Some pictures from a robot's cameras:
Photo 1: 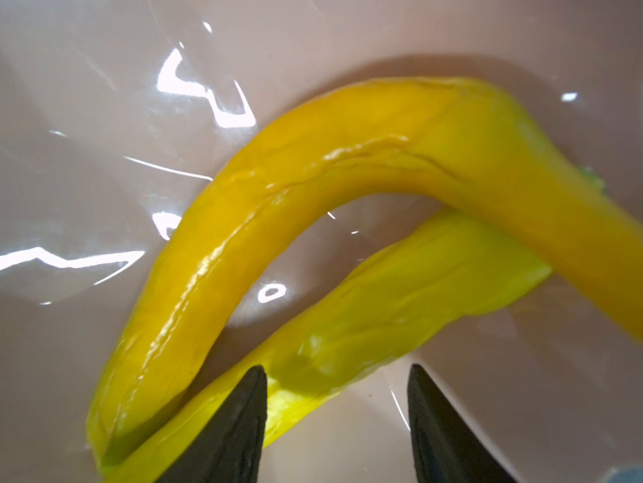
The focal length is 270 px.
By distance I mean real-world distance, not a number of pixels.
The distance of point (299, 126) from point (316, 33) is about 2.4 centimeters.
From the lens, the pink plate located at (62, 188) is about 10.6 centimeters away.
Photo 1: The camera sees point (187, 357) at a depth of 11.0 centimeters.
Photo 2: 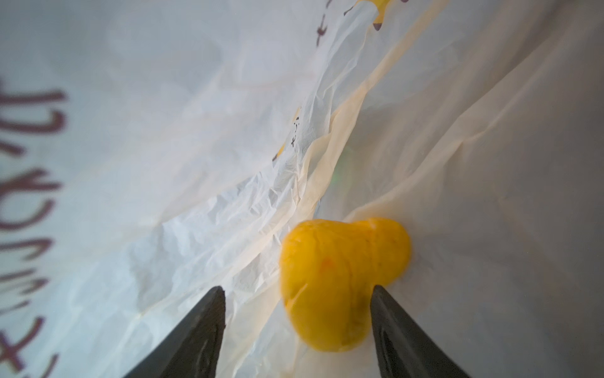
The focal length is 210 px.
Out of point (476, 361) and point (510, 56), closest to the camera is point (476, 361).
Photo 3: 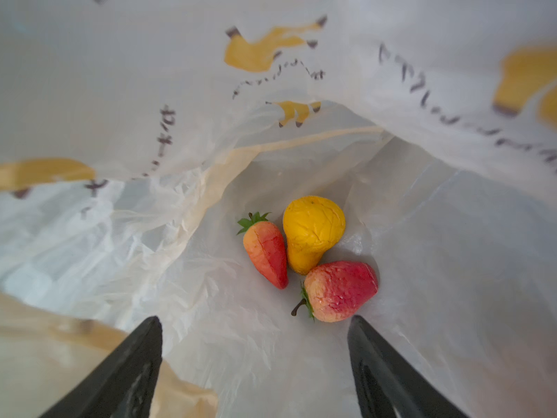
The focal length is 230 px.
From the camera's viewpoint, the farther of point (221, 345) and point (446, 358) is point (221, 345).
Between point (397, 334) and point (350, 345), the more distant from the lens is point (397, 334).
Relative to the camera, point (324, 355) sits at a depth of 26.0 centimeters.
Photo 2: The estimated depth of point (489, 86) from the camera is 14.1 centimeters.
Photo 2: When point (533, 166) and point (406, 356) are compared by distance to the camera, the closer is point (406, 356).
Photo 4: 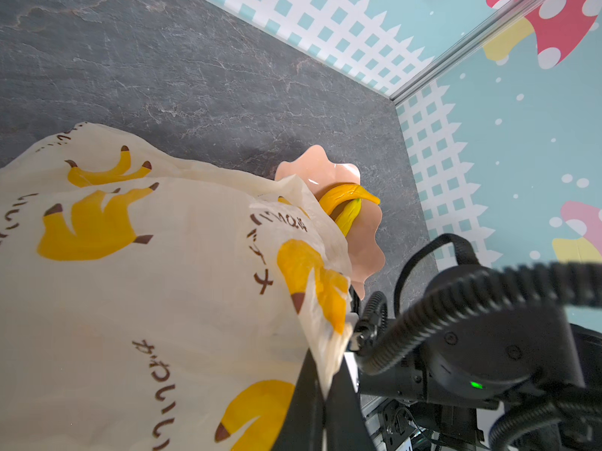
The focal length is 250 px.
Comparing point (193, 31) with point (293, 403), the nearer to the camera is point (293, 403).
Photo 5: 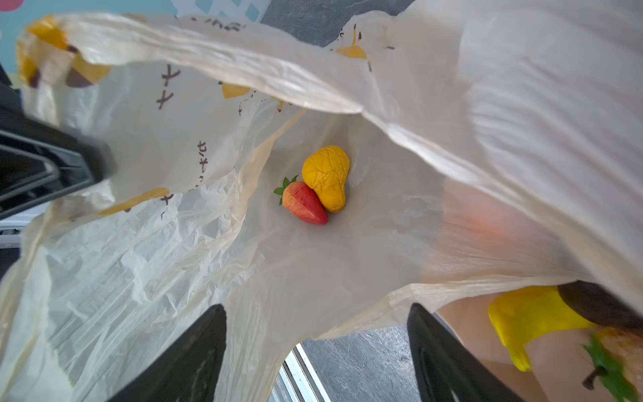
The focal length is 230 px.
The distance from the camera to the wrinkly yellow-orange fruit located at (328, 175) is 29.3 centimeters.
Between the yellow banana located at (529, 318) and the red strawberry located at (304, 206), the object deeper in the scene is the red strawberry.
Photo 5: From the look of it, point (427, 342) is 7.5 centimeters from the camera.
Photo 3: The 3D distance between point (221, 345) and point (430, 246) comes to 26.0 centimeters.
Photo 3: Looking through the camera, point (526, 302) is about 22.3 centimeters away.
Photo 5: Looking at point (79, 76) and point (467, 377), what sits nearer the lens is point (467, 377).
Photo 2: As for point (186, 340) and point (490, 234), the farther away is point (490, 234).
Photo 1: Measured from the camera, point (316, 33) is 7.3 centimeters away.
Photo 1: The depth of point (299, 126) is 7.5 centimeters.
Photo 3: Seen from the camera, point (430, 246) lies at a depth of 25.4 centimeters.
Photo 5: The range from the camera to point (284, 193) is 32.5 centimeters.
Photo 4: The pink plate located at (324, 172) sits 46.4 centimeters from the camera.
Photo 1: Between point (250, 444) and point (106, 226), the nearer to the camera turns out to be point (250, 444).
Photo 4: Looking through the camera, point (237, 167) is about 41.2 centimeters away.
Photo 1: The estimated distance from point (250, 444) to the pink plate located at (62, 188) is 10.8 centimeters.
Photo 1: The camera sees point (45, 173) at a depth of 10.5 centimeters.
